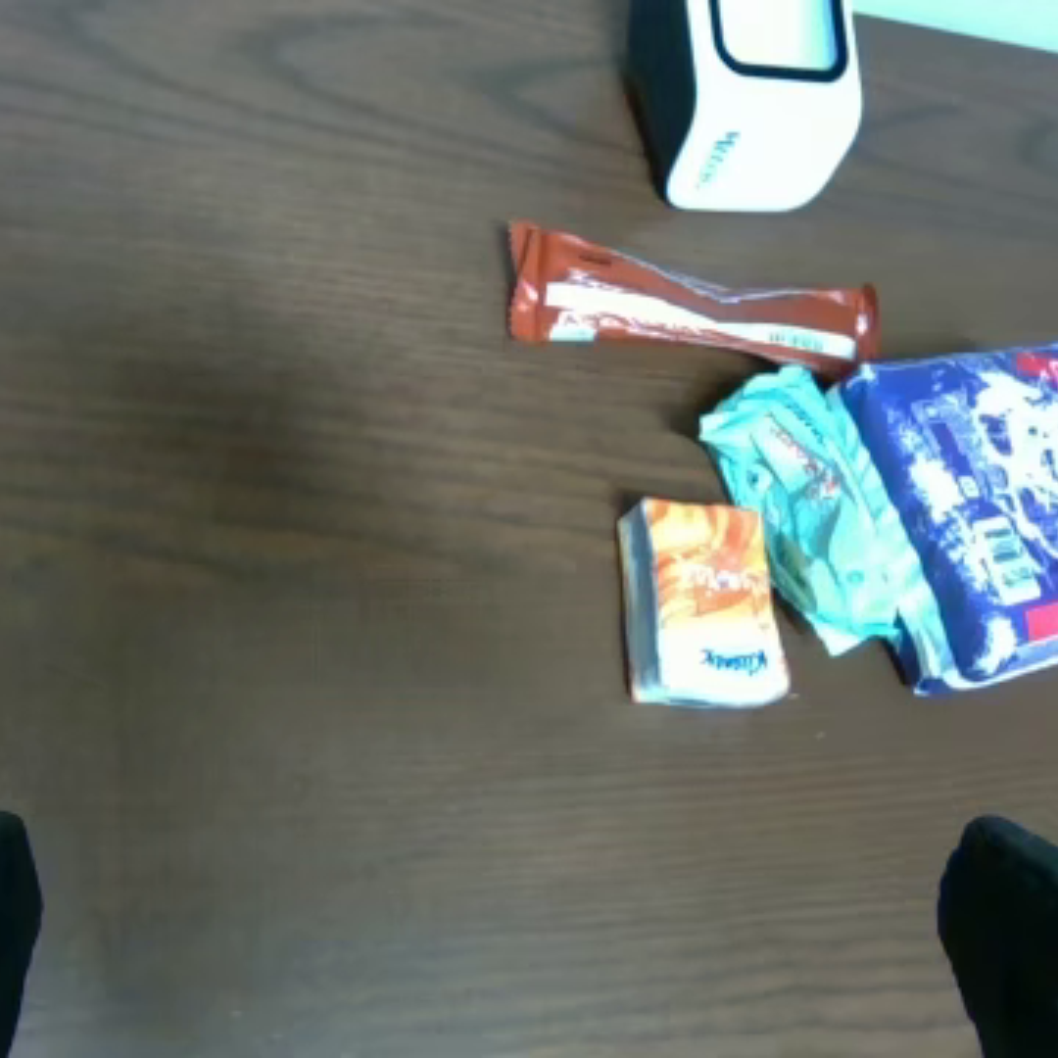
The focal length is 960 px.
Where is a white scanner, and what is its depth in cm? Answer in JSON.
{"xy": [739, 63], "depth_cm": 40.5}
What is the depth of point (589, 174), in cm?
44.6
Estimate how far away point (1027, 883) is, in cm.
8.2
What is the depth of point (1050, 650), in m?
0.362
